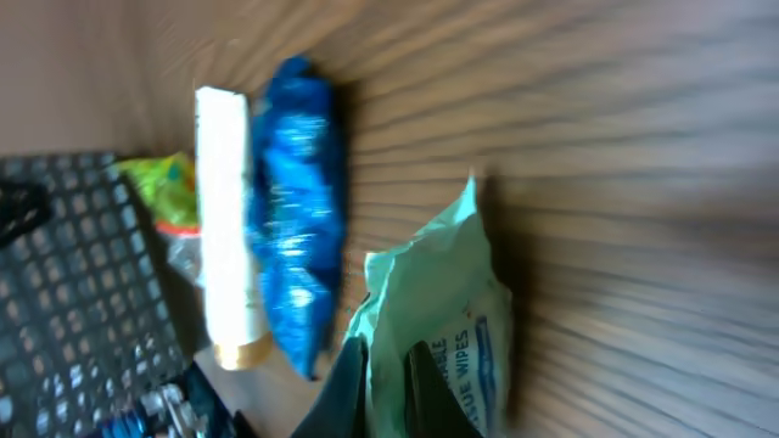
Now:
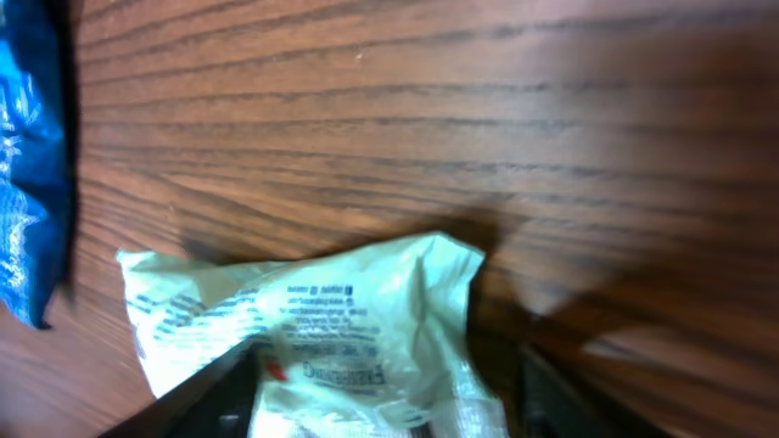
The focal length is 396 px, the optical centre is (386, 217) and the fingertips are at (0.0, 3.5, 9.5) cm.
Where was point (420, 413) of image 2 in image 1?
out of view
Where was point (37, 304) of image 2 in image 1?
[309, 360]
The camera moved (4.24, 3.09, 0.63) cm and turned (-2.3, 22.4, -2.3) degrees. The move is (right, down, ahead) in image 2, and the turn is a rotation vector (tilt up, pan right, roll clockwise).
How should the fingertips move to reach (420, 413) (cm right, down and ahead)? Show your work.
In image 1: out of view, so can't triangulate
Depth by eye ≈ 9.5 cm
Right of the camera = (x − centre x) × depth / focal length = (420 − 386) × 9.5 / 396 = 0.8 cm
Down from the camera = (y − centre y) × depth / focal length = (413 − 217) × 9.5 / 396 = 4.7 cm
Offset = (right, down, depth) − fingertips = (0.8, 4.7, 9.5) − (0.0, 3.5, 9.5) = (0.8, 1.2, 0.0) cm
Would the fingertips close on that exact spot? maybe
